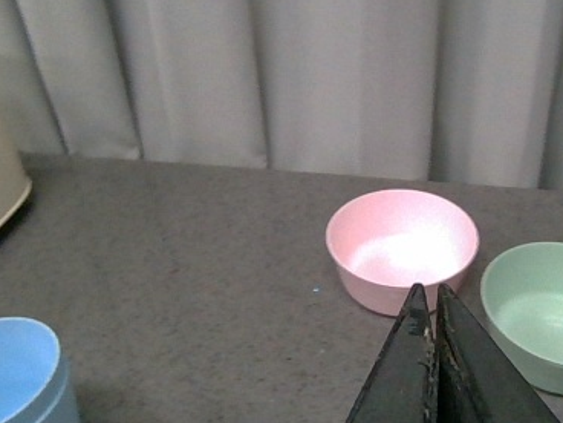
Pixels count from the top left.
Query: Where along the depth axis is point (213, 131), counting from the camera? Measure in mm. Return JSON.
Result: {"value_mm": 641}
Query: Say the depth of point (92, 143). Measure in mm. Return JSON.
Result: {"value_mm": 688}
Query: Which one is farther, camera-wise: point (475, 19) or point (205, 121)? Return JSON.
Result: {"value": "point (205, 121)"}
Query: For this image, determine the depth of point (19, 59). Measure in mm. Return JSON.
Result: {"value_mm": 633}
